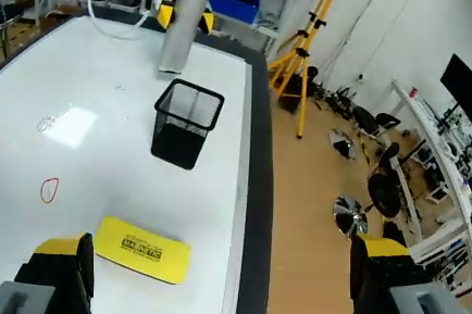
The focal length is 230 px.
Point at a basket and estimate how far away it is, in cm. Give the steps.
Pixel: (188, 109)
Edges: (164, 160), (198, 86)
Size in pixels = √((198 - 164)² + (160 - 86)²) = 81 px
Actual size ≈ 12.0 cm
Distance = focal length · actual size / size in pixels = 230 · 12.0 / 81 = 34.1 cm
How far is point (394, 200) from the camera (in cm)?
113.6
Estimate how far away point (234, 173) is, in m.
0.367
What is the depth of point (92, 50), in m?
0.461
